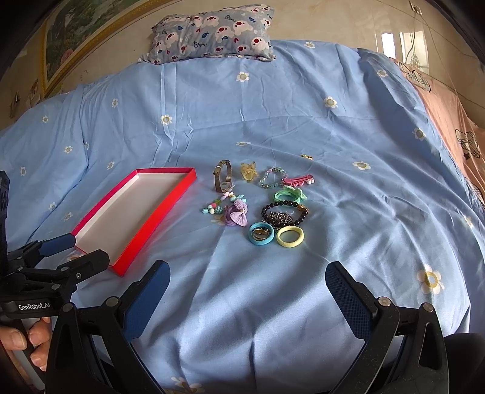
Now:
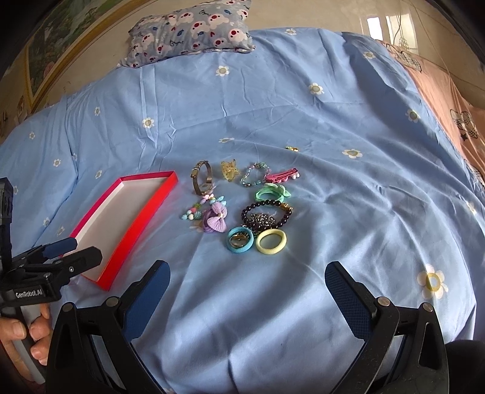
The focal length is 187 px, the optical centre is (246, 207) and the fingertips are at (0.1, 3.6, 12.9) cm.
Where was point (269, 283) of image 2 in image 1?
[289, 272]
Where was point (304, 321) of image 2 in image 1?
[321, 306]
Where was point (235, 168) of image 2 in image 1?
[254, 170]
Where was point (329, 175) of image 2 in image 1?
[341, 183]
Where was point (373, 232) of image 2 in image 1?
[379, 234]
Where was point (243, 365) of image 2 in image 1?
[265, 346]
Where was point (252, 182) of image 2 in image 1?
[270, 184]
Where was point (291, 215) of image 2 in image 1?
[307, 216]
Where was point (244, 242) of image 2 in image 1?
[264, 236]
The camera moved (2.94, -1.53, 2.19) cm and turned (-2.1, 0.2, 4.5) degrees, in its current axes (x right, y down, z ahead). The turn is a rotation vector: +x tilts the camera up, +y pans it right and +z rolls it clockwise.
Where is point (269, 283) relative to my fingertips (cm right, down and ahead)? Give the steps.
Match in image 1: (289, 272)
Lens distortion: too large to triangulate
Depth by eye ~ 17.4 cm
Right of the camera ~ 2.3 cm
Down from the camera ~ 7.6 cm
From the fingertips = (right, down, depth) - fingertips = (2.3, 7.6, 17.4) - (0.1, 3.6, 12.9) = (2.2, 4.0, 4.5) cm
Between the fingers? no
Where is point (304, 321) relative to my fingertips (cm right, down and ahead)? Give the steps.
Match in image 1: (321, 306)
Lens distortion: too large to triangulate
Depth by eye ~ 13.8 cm
Right of the camera ~ 5.2 cm
Down from the camera ~ 10.1 cm
From the fingertips = (right, down, depth) - fingertips = (5.2, 10.1, 13.8) - (0.1, 3.6, 12.9) = (5.1, 6.5, 0.9) cm
Between the fingers? no
